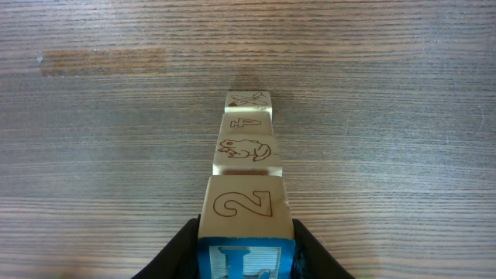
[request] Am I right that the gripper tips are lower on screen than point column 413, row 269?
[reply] No.
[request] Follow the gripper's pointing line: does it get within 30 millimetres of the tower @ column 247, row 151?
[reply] Yes.
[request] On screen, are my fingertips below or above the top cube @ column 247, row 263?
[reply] Above.
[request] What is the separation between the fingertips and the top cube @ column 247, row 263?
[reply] 16 millimetres.
